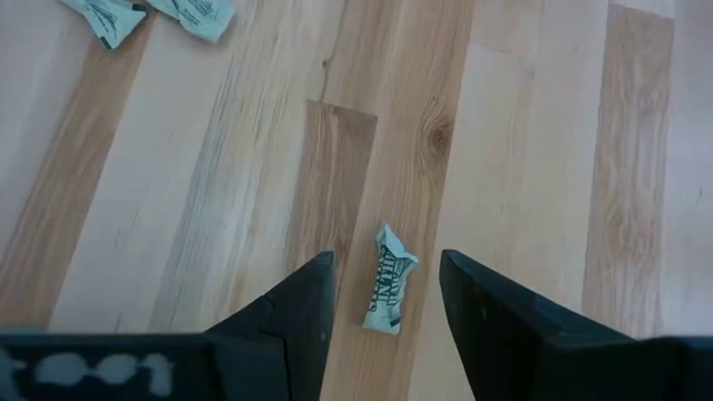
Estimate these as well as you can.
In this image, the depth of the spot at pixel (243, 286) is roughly 0.18 metres.
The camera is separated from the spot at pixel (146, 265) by 0.17 metres.
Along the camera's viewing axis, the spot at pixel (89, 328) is 0.17 metres out.
